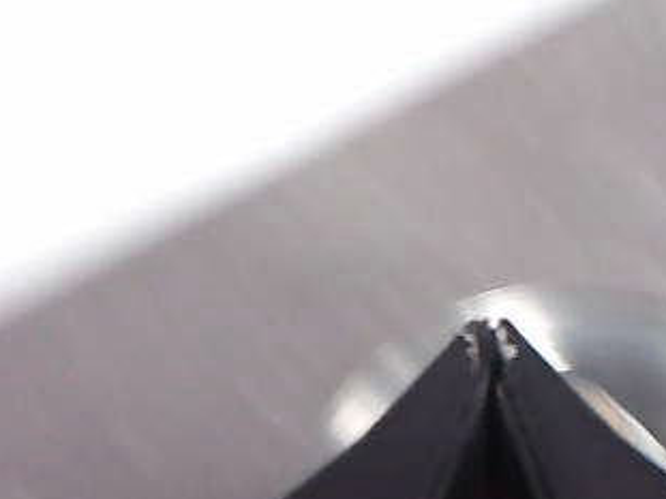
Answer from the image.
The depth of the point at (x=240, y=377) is 68.2 centimetres.
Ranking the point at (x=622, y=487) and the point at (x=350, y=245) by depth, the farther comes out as the point at (x=350, y=245).
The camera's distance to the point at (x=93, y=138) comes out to 80.4 centimetres.
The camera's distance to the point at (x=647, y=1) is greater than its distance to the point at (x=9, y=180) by 13.6 centimetres.
